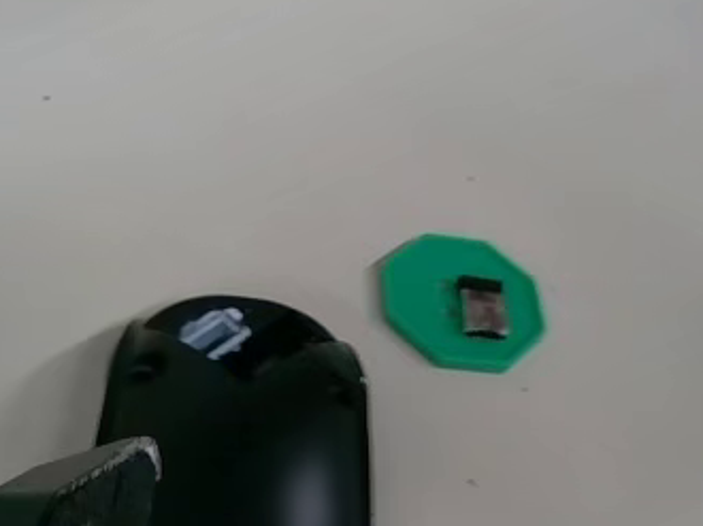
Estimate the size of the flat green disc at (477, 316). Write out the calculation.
True size: about 4.6 cm
Edges: (398, 250), (523, 354)
Apparent size = sqrt((523 - 398)^2 + (354 - 250)^2) = 163 px
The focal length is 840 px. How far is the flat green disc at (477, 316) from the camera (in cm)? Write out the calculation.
Depth = focal length * true size / apparent size = 840 * 4.6 / 163 = 23.7 cm
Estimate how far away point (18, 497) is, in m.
0.074
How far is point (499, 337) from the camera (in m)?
0.229
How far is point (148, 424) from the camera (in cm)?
17.1
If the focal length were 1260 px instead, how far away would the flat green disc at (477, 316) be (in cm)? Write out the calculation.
Depth = focal length * true size / apparent size = 1260 * 4.6 / 163 = 35.6 cm
